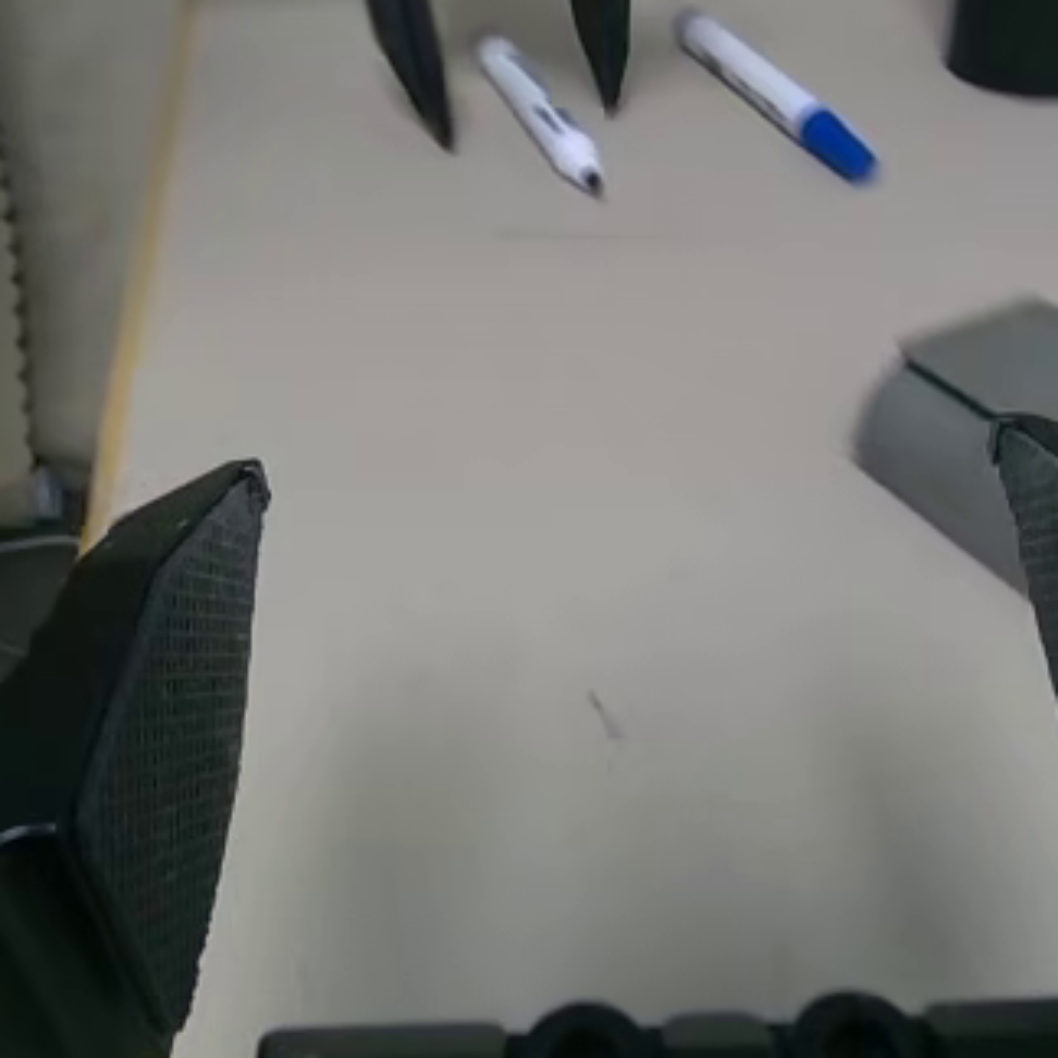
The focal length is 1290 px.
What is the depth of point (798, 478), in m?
0.294
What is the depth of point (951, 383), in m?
0.271
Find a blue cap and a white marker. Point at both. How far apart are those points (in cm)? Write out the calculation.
Blue cap: at (824, 135), depth: about 40.9 cm
White marker: at (716, 47), depth: about 46.3 cm
Offset across the image: about 5.1 cm
Depth offset = 46.3 - 40.9 = 5.4 cm
Straight-line distance = sqrt(offset across the image^2 + depth offset^2) = sqrt(5.1^2 + 5.4^2) = 7.4 cm
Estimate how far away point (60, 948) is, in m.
0.085
